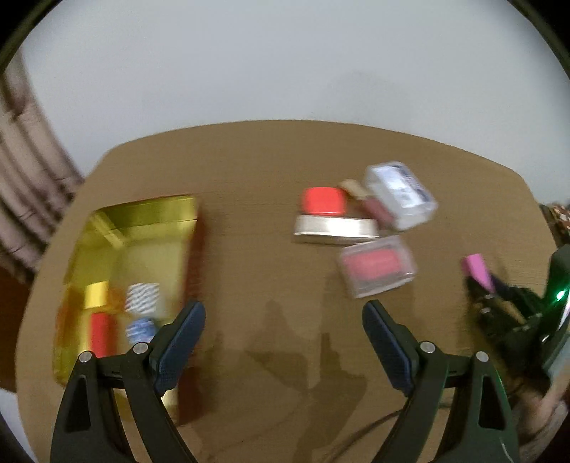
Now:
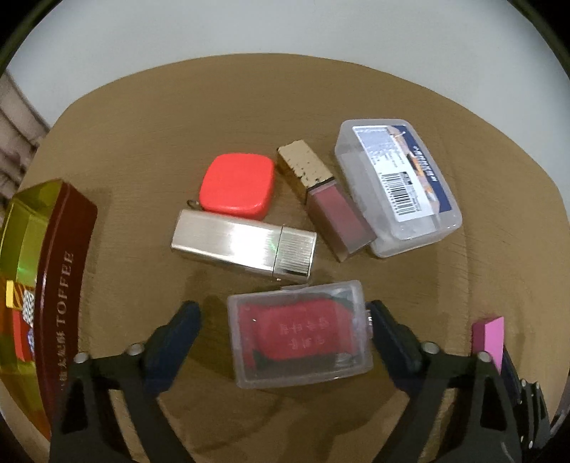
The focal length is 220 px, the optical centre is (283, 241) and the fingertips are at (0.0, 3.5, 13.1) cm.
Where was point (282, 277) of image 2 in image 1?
[363, 239]
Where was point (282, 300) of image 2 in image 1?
[366, 248]
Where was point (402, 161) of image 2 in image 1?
[402, 182]
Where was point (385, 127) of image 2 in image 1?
[389, 167]
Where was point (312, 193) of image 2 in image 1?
[364, 202]
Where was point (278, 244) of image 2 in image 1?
[358, 225]
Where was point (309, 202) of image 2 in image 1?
[363, 206]
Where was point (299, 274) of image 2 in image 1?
[370, 237]
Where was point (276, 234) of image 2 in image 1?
[354, 221]
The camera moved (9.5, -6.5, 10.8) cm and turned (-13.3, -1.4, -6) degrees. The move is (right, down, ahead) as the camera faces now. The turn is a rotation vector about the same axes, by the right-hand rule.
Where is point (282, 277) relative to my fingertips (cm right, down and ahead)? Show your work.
In image 1: (363, 239)
Lens distortion: small
Corrected for the turn = (363, 239) rotated by (13.3, 1.4, 6) degrees = (374, 196)
Disparity in x = 374 - 282 = 92 px
Pixels from centre = 374 - 283 = 91 px
Depth = (focal length * move right - pixels from centre * move ahead) / disparity = (220 * 9.5 - 91 * 10.8) / 92 = (2090 - 982.8) / 92 = 1107.2 / 92 = 12.0 cm
Right of the camera = (x - centre x) * depth / focal length = (282 - 283) * 12.0 / 220 = -0.1 cm
Down from the camera = (y - centre y) * depth / focal length = (277 - 241) * 12.0 / 220 = 2.0 cm
Offset = (right, down, depth) - fingertips = (-0.1, 2.0, 12.0) - (0.0, 3.5, 13.1) = (-0.1, -1.5, -1.1) cm
If I closed now, would that point be between the fingertips? maybe
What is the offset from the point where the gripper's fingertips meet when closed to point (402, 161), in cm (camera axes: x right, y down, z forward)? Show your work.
In image 1: (402, 182)
Lens distortion: too large to triangulate
Estimated depth ≈ 12.6 cm
Right of the camera ≈ 8.0 cm
Down from the camera ≈ -5.4 cm
Offset = (right, down, depth) - fingertips = (8.0, -5.4, 12.6) - (0.0, 3.5, 13.1) = (8.0, -8.9, -0.5) cm
If I closed now, would that point be between the fingertips? no
